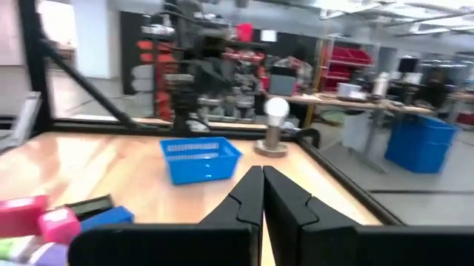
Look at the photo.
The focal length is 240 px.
If I nudge the red charger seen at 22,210 away from the blue block seen at 117,215, which way does it travel in the photo, left or right?
Left
Using only one horizontal arrow key, which one, left or right, walks a crosshair from the blue block seen at 117,215 onto the red charger?
Left
